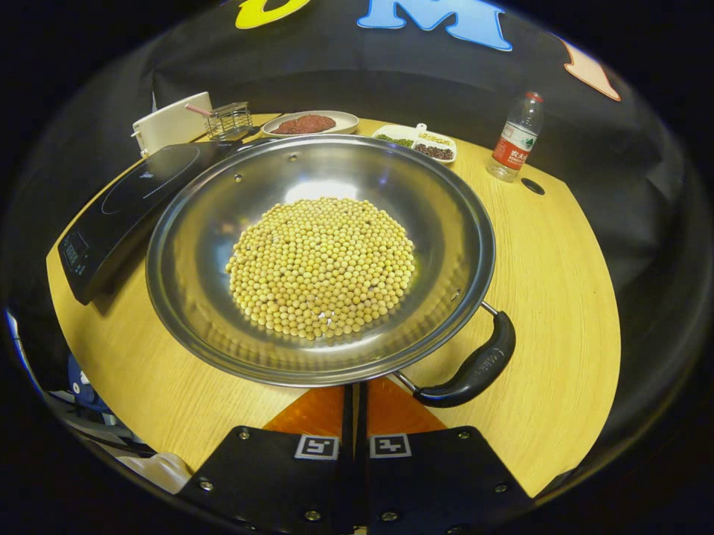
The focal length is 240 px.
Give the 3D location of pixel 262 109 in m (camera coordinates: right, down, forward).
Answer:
(-0.294, -0.569, 0.556)

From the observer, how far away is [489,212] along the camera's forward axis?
0.965ft

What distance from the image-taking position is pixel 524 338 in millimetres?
178

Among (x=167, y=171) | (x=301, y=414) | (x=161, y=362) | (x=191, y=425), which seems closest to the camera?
(x=301, y=414)

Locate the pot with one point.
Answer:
(323, 260)

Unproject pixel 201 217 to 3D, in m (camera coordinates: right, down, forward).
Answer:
(-0.140, -0.052, 0.179)

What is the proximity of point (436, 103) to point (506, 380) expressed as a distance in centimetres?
59.9

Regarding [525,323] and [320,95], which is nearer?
[525,323]

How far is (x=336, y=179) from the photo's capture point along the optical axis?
236 millimetres

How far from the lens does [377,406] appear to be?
0.092 metres

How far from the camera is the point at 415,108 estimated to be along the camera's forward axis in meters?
0.439

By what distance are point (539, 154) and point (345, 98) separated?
0.508 meters

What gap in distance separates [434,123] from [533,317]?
0.525m

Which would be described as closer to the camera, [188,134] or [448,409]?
[448,409]

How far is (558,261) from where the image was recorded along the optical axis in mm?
241

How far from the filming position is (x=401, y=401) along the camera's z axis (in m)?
0.095

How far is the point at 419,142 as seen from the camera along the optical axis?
0.393m

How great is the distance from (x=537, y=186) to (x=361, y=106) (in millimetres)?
464
